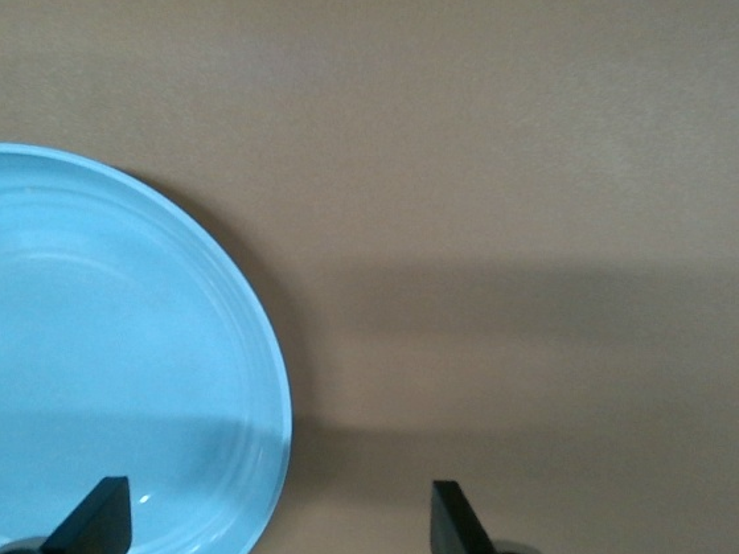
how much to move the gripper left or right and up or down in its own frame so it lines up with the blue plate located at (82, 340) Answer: left by 84 millimetres and up by 41 millimetres
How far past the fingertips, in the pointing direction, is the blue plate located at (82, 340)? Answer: 47 millimetres
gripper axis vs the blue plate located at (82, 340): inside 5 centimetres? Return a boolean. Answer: false
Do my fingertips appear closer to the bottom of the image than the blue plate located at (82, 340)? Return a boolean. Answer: true
